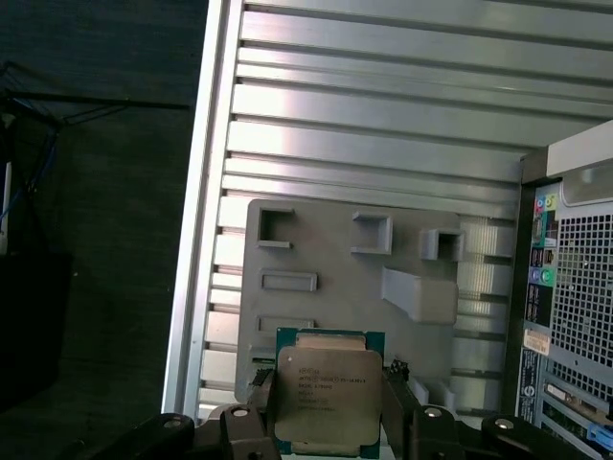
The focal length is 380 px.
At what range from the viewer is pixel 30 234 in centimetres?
122.7

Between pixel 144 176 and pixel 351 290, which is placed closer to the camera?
pixel 351 290

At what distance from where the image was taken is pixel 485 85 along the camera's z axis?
1.302ft

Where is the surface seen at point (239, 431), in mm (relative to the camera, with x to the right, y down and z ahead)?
(-17, 51, 97)

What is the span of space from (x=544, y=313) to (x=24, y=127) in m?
1.453

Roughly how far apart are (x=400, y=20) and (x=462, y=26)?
6.5 cm

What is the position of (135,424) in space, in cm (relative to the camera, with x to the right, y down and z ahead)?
(-54.5, 60.6, 120.6)

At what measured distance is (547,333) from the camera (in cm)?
33.6

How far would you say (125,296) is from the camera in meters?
1.225

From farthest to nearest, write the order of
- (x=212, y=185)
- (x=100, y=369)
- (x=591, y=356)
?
(x=100, y=369)
(x=212, y=185)
(x=591, y=356)

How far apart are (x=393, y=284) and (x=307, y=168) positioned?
14.7 centimetres

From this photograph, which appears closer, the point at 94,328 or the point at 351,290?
the point at 351,290

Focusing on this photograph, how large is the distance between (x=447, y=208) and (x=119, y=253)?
1.132 meters

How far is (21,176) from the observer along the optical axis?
1.062 meters

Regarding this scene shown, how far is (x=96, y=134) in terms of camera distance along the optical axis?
125.1 cm

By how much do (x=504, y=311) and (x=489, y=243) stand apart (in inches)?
2.84

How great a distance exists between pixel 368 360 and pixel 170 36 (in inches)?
55.06

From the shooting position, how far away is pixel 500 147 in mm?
396

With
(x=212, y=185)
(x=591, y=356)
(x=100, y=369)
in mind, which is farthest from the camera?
(x=100, y=369)

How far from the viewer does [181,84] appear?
4.102 feet

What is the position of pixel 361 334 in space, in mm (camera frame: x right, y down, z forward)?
(25, 45, 171)

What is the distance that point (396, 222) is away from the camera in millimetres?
388

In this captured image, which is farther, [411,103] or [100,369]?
[100,369]
